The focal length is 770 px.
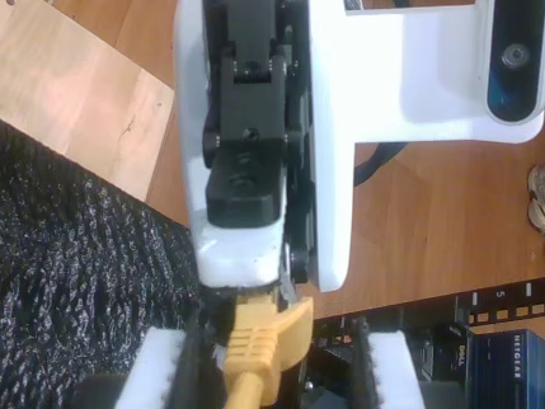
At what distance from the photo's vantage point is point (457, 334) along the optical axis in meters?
0.609

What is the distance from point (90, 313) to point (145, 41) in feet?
4.893

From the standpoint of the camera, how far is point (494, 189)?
10.761 feet

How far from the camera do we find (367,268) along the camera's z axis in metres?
2.507

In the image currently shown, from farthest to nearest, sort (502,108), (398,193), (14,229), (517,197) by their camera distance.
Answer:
1. (517,197)
2. (398,193)
3. (14,229)
4. (502,108)

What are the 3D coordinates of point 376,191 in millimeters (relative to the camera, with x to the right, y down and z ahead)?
(357, -46, 2641)

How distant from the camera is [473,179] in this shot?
316.7cm

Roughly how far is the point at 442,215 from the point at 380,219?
41.1 cm

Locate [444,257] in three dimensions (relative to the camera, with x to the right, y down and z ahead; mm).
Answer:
(635, 195, 2868)

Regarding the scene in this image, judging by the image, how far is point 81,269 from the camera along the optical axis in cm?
57.8

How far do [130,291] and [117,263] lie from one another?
2.4 cm

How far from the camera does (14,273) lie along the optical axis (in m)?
0.539

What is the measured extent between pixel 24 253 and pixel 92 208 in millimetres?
66

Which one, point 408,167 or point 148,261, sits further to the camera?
point 408,167

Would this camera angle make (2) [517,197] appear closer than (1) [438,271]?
No

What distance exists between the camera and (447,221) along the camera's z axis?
115.70 inches

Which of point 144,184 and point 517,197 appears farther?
point 517,197

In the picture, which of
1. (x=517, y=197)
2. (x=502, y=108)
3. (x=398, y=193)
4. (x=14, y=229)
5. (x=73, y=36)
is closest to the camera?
(x=502, y=108)

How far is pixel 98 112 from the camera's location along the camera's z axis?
74.7cm

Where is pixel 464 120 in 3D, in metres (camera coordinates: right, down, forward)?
(0.068, -0.030, 0.273)

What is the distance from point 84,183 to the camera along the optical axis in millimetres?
594

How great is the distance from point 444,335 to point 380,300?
1.933 m

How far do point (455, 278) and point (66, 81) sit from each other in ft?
7.750
